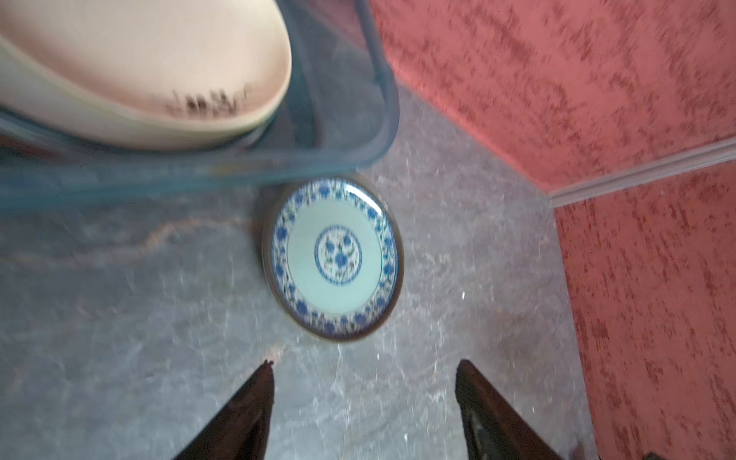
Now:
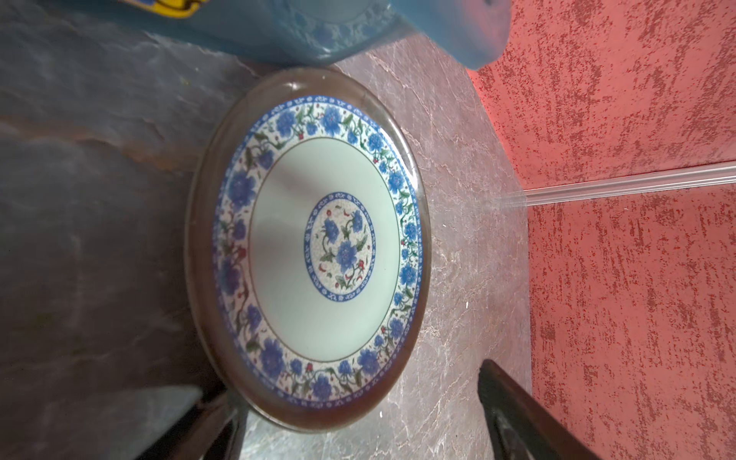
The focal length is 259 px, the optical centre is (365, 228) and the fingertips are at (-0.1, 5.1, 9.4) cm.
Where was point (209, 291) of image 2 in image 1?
[272, 273]
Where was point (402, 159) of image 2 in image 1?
[374, 199]
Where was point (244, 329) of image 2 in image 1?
[287, 292]
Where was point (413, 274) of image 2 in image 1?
[391, 269]
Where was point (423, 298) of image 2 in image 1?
[399, 283]
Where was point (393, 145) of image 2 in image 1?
[366, 193]
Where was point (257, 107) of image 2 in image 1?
[285, 196]
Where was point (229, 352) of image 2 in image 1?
[281, 297]
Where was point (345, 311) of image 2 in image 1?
[342, 289]
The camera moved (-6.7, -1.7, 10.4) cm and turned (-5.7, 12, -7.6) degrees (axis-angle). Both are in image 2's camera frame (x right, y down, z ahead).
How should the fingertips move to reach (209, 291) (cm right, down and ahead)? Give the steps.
In image 1: (272, 273)
Lens distortion: small, but non-square pixels can throw off triangulation
Depth by eye ≈ 7.7 cm
Right of the camera = (x - centre x) × depth / focal length = (209 - 365) × 7.7 / 259 = -4.6 cm
Down from the camera = (y - centre y) × depth / focal length = (291 - 228) × 7.7 / 259 = 1.9 cm
Offset = (right, down, depth) - fingertips = (-4.6, 1.9, 7.7) - (-0.1, 5.1, 9.4) = (-4.5, -3.2, -1.7) cm
If I closed now, would that point be between the fingertips? no
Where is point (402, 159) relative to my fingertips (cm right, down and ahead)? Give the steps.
In image 1: (374, 199)
Lens distortion: small
With the camera's turn undone = (374, 199) rotated by (5.7, -12, 7.6) degrees = (325, 170)
Parallax in x = 325 - 402 = -77 px
Pixels from centre = 325 - 365 = -40 px
Depth = (focal length × move right - pixels from centre × move ahead) / parallax = (259 × (-6.7) - (-40) × 10.4) / (-77) = (-1735.3 - (-416)) / (-77) = -1319.3 / (-77) = 17.1 cm
Right of the camera ≈ 2.5 cm
Down from the camera ≈ -4.3 cm
Offset = (right, down, depth) - fingertips = (2.5, -4.3, 17.1) - (-0.1, 5.1, 9.4) = (2.6, -9.4, 7.7) cm
If I closed now, would that point be between the fingertips? no
